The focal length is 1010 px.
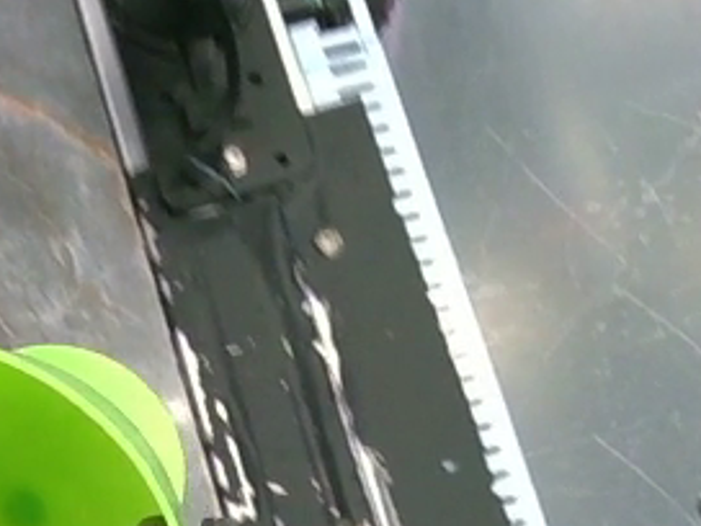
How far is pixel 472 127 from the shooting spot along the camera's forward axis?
481 mm

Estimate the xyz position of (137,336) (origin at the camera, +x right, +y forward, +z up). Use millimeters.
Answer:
(-92, 426, -31)

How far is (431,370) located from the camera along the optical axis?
1.448 ft

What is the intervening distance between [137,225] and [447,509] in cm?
18.1

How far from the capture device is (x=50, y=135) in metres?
0.45

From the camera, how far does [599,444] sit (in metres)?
0.44

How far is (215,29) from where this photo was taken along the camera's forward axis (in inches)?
17.58

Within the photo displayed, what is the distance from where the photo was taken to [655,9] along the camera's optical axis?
1.690 feet

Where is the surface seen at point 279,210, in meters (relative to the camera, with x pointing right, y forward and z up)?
(-0.032, 0.452, 0.023)

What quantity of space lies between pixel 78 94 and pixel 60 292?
9.3cm

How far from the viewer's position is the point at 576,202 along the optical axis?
477mm

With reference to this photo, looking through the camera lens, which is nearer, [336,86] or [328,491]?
[328,491]

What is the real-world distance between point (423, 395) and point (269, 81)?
0.15 metres

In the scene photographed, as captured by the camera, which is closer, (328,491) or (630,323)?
(328,491)

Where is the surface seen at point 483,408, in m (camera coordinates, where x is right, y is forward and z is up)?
(0.056, 0.441, -0.063)

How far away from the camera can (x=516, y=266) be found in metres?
0.46

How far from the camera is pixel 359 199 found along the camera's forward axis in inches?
18.10

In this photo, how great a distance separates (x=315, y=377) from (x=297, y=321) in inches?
1.02

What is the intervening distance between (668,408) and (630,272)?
0.206 ft

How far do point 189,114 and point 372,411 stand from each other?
0.15 m
